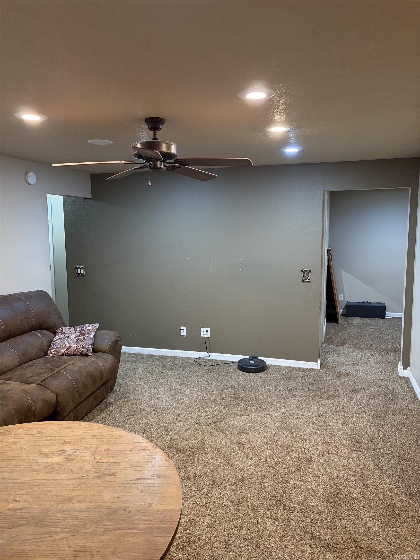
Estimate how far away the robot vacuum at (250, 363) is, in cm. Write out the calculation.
Edges: (237, 364), (266, 364)
Physical span: about 33.7 cm
Apparent span = 266 - 237 = 29 px
Focal length: about 420 px
Distance from the camera = focal length * physical span / apparent span = 420 * 33.7 / 29 = 488.1 cm
